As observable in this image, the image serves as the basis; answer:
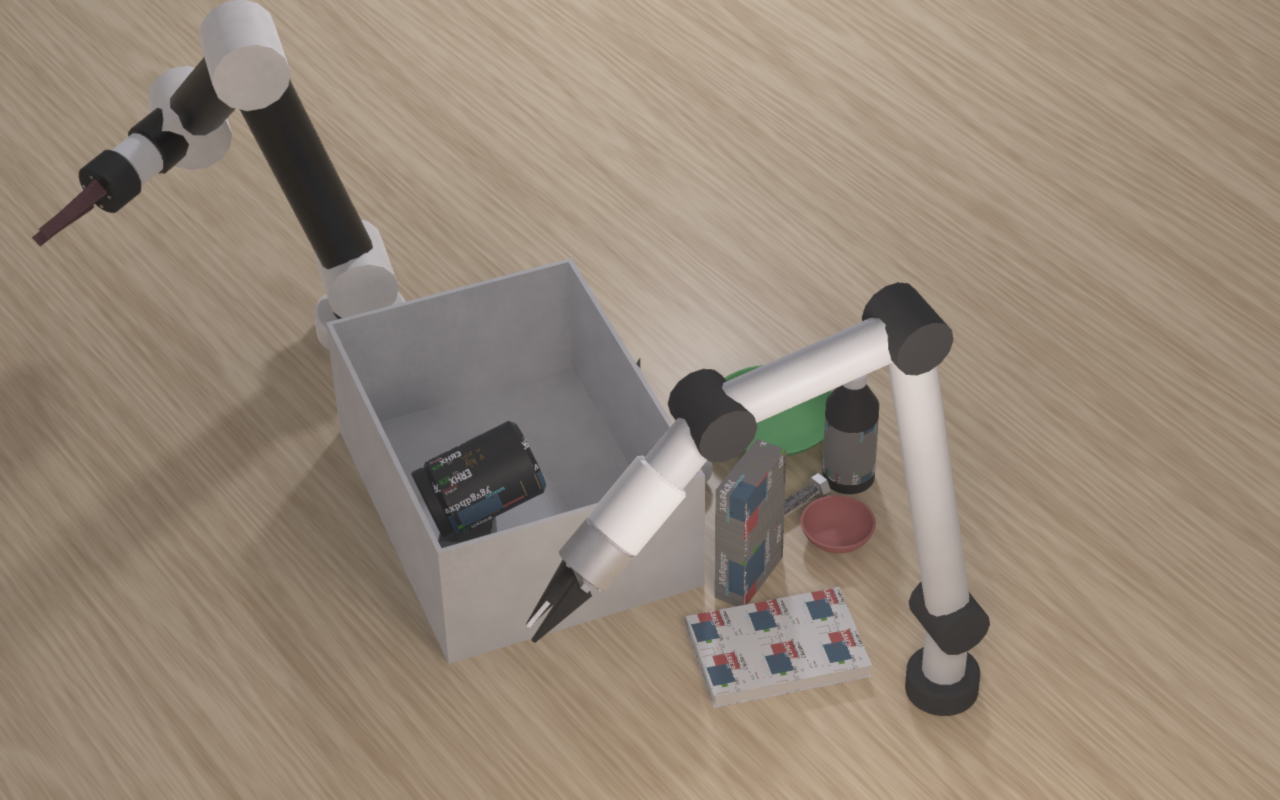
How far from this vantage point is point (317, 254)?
3.05 meters

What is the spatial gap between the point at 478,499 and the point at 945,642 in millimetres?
529

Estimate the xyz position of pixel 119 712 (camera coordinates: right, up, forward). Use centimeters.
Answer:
(-55.3, -33.2, 270.2)

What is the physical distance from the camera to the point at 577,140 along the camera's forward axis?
3446 mm

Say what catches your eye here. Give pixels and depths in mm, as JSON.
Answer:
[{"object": "book", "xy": [777, 647], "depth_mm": 2731}, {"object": "box", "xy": [749, 523], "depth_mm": 2720}]

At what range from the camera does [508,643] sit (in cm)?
276.2

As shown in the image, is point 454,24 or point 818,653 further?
point 454,24

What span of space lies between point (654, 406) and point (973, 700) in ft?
1.55

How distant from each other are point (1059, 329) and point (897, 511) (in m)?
0.39

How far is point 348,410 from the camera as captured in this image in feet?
9.59

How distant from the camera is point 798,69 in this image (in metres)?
3.56

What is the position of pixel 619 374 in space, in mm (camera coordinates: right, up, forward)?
(-23, 29, 2904)

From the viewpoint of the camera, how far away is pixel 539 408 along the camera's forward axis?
3.04m

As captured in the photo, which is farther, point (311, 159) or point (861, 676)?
point (311, 159)

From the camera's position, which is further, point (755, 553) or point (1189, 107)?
point (1189, 107)

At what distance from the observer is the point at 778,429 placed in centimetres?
300.8

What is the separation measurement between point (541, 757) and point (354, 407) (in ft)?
1.59

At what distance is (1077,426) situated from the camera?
3.01 m
